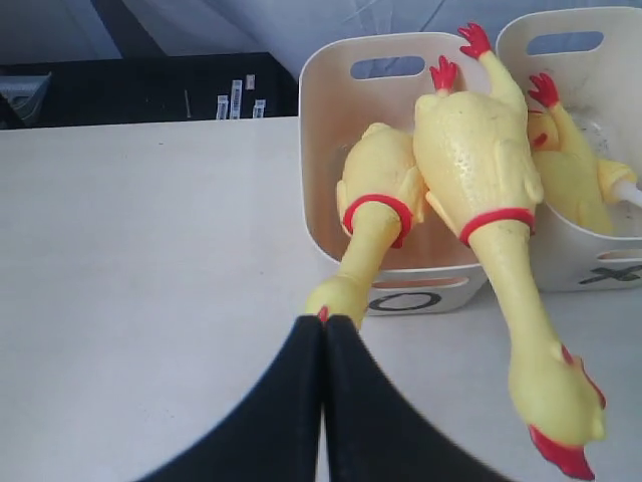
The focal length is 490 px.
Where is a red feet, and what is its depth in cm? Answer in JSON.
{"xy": [444, 74], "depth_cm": 48.5}
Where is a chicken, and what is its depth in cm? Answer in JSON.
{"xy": [475, 165], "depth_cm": 35.6}
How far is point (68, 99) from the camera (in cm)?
91.4
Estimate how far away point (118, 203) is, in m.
0.58
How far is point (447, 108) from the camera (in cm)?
37.8
